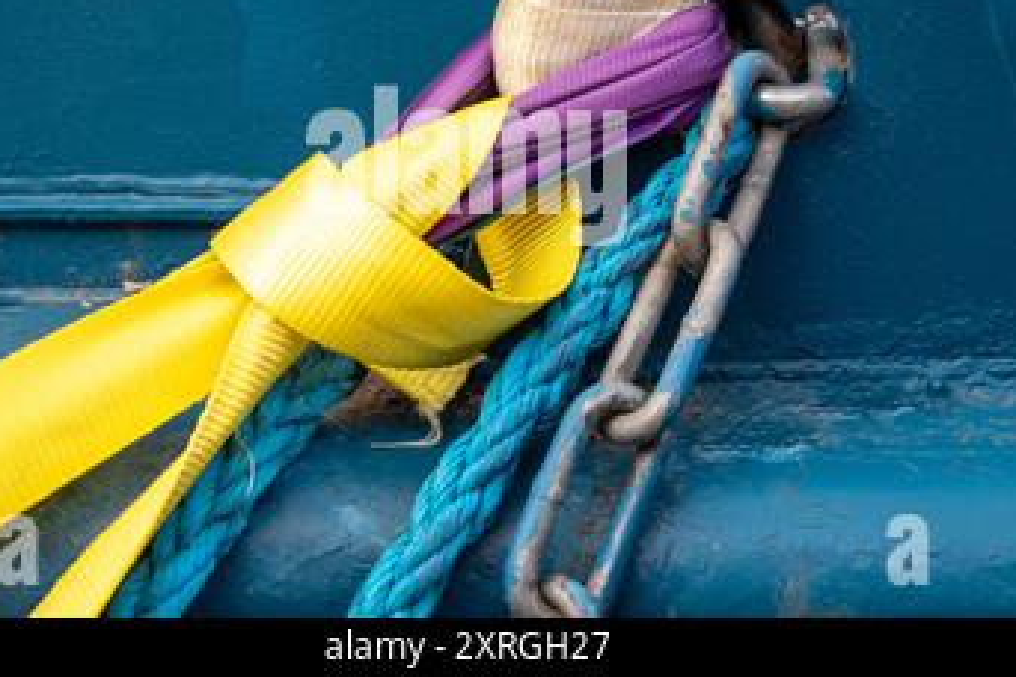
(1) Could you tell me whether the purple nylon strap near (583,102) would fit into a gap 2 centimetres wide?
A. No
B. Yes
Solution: A
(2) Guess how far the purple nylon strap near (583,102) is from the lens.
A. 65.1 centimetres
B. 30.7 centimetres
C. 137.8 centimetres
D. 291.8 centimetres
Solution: C
